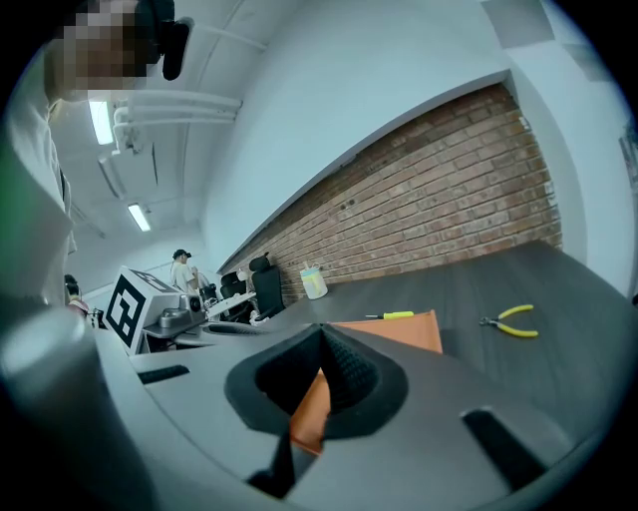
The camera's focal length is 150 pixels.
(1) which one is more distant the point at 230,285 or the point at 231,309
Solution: The point at 230,285.
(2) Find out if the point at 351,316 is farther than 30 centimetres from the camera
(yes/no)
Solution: Yes.
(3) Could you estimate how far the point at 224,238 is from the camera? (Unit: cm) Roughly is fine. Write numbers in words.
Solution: Two hundred thirty centimetres.
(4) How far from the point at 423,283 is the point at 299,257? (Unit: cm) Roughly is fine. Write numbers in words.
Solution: One hundred three centimetres.
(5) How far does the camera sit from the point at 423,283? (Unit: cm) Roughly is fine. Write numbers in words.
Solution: Forty-seven centimetres.
